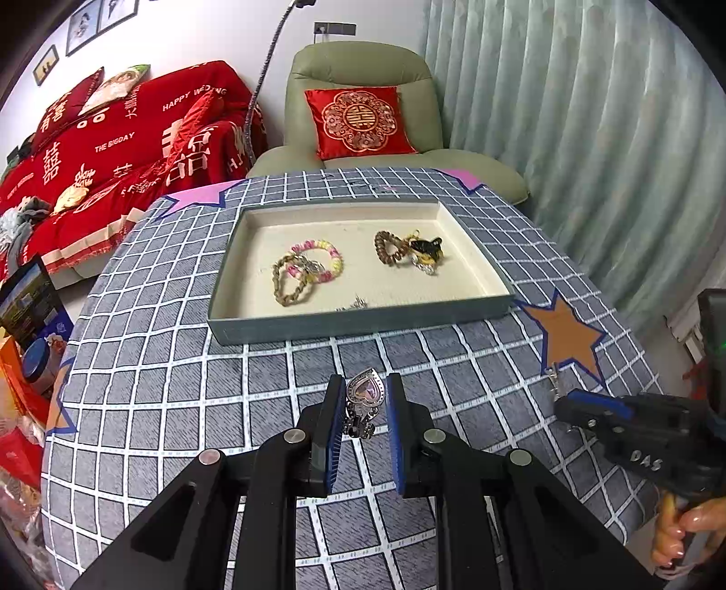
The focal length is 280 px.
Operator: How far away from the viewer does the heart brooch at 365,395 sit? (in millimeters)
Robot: Around 116mm.
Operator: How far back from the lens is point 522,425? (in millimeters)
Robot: It's roughly 167mm from the lens.
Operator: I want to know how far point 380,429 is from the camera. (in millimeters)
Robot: 166mm.
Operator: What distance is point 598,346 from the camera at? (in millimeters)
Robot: It's roughly 224mm from the lens.
